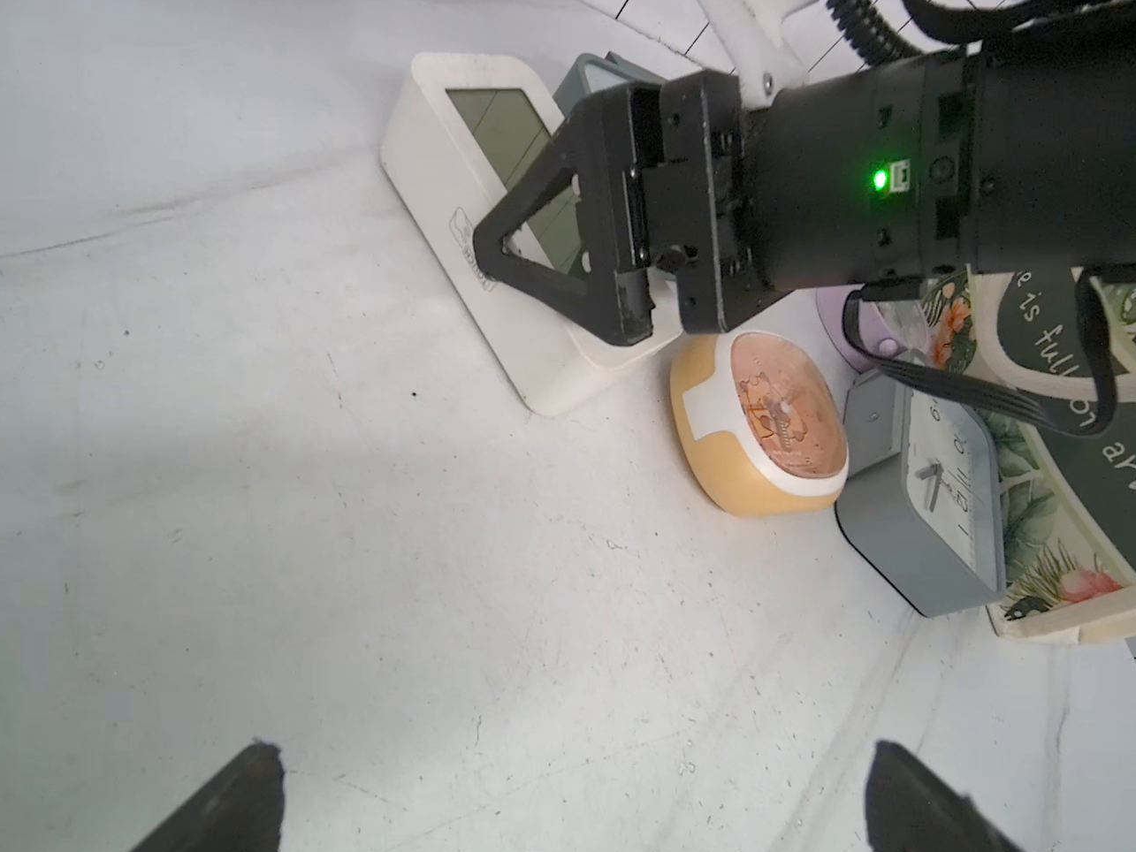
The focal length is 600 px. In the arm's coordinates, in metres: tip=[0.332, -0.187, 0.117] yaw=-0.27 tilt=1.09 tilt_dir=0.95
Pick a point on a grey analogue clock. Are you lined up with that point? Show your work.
Grey analogue clock: at (939, 498)
Where the gripper would land if lowered vertically: (361, 780)
Gap right in the image ≈ 0.298 m
Gap up in the image ≈ 0.138 m
Image right, in the arm's axes = (cos(yaw), sin(yaw)) = (cos(-0.27), sin(-0.27)) = (0.964, -0.267)
Image up, in the arm's axes = (-sin(yaw), cos(yaw)) = (0.267, 0.964)
Move = gap right × image right + gap up × image up = 0.298 × (0.964, -0.267) + 0.138 × (0.267, 0.964) = (0.324, 0.053) m
New position = tip + move = (0.332, -0.187) + (0.324, 0.053) = (0.656, -0.134) m
Distance to move = √(0.324² + 0.053²) = 0.328 m
Lined up (within 0.02 m)? 0.328 ≥ 0.02, so no
